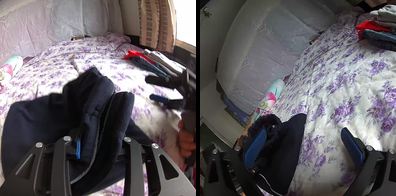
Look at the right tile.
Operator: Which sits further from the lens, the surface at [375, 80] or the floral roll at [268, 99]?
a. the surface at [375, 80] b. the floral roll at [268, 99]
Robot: b
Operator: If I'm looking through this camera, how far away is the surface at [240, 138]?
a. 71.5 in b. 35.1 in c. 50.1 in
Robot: b
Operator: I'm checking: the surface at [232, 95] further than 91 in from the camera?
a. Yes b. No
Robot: b
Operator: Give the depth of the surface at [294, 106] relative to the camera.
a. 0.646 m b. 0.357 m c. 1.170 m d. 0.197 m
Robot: b
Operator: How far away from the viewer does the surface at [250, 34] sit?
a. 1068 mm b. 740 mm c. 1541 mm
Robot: b
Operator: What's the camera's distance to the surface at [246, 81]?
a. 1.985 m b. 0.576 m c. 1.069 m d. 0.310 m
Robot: c
